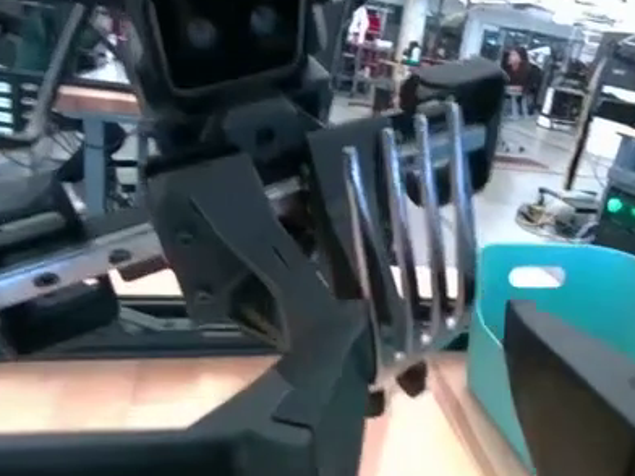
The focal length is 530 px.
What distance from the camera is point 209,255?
154 mm

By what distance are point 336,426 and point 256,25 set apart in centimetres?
11.8

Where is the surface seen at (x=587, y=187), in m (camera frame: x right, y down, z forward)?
(2.097, -0.398, 3.894)

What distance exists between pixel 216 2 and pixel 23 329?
0.11 metres

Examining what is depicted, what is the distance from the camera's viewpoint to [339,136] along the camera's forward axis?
15.7 centimetres

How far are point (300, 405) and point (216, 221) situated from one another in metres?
0.09

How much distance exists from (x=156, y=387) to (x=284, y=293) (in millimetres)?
310

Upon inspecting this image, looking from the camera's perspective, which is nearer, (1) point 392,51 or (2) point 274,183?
(2) point 274,183

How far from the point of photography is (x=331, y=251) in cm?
15.0

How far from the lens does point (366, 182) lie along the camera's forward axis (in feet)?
0.49

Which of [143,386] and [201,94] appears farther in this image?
[143,386]

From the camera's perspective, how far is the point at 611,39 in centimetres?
358.1

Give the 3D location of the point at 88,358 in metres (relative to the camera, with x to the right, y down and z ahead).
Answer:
(-0.176, 0.094, 0.431)

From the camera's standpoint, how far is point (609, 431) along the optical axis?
63 millimetres

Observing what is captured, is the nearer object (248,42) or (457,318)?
(457,318)

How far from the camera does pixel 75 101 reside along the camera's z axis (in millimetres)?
1542

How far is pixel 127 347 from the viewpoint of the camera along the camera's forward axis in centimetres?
43.5
